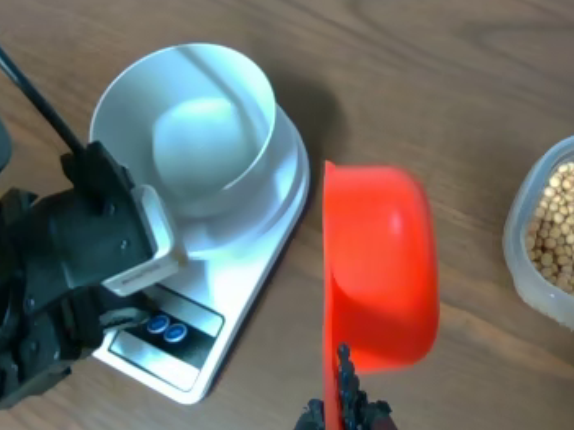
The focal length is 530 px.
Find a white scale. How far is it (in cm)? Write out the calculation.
Location: (169, 353)
Endpoints: (143, 382), (303, 146)
Span in pixels = √((303 − 143)² + (382 − 146)²) = 285 px
Real span ≈ 19.6 cm
Distance from the camera = focal length × real span / span in pixels = 530 × 19.6 / 285 = 36.4 cm
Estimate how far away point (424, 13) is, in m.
0.451
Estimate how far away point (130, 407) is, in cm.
35.8
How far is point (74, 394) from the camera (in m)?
0.365
